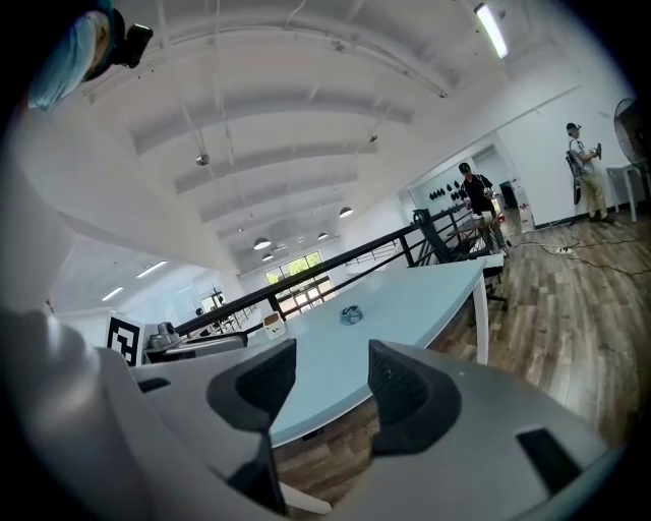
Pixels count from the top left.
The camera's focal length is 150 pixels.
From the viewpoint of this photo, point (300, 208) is 6.05 m away.
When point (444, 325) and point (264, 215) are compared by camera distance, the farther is point (264, 215).
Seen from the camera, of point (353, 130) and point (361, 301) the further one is point (353, 130).
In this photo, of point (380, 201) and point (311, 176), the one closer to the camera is point (311, 176).
